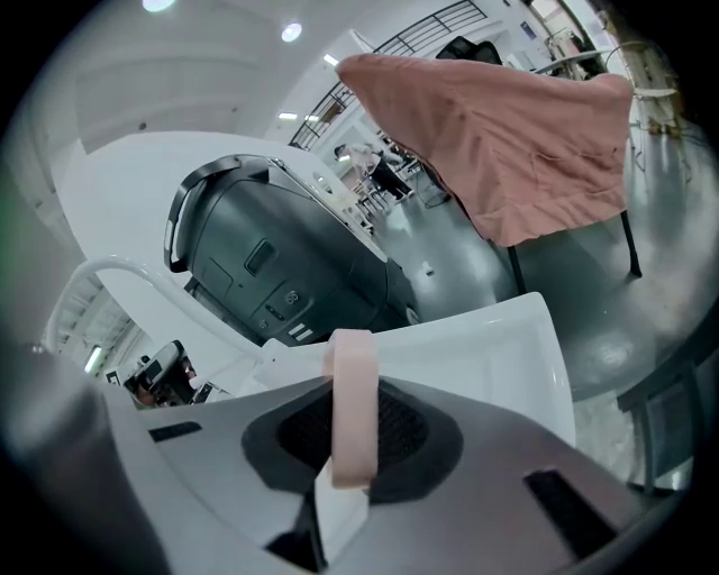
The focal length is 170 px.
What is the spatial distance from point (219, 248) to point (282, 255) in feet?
0.72

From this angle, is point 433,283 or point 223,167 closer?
point 223,167

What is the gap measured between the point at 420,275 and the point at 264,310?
0.93m

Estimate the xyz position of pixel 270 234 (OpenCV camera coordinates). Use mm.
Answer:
(-248, -156, 432)

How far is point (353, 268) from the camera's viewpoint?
57.1 cm

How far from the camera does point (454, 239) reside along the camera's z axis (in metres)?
1.06

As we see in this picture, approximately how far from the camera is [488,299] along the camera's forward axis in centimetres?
64.3

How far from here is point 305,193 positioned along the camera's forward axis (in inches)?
23.38

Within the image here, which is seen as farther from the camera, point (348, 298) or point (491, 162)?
point (348, 298)

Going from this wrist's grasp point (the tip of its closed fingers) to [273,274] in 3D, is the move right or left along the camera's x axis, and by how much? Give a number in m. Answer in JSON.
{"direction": "left", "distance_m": 0.254}

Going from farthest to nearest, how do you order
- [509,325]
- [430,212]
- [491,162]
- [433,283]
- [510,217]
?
[430,212]
[433,283]
[510,217]
[491,162]
[509,325]

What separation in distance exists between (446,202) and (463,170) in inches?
55.67

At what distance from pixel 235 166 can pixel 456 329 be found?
64.8cm

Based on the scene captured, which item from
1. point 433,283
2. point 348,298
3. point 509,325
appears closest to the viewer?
point 509,325

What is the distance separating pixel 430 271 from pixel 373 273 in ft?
1.87

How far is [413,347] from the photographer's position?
167 millimetres

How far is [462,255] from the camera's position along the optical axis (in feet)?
3.01

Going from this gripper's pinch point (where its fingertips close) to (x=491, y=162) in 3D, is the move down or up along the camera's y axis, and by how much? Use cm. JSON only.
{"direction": "up", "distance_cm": 32.5}

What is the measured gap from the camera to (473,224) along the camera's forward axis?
0.51 m

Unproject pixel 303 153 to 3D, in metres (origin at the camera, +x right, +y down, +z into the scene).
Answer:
(-1.118, -2.779, 2.817)

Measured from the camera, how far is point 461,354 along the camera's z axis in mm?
133

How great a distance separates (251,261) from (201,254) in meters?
0.21

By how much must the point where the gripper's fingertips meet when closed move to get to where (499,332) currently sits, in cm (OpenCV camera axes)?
(12.2, -1.8, 0.8)

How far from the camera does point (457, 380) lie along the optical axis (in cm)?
12.4

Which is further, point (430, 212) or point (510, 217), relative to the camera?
point (430, 212)

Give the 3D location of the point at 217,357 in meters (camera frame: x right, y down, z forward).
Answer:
(-0.576, 0.276, 0.547)

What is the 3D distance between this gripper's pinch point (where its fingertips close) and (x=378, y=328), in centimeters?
50.4
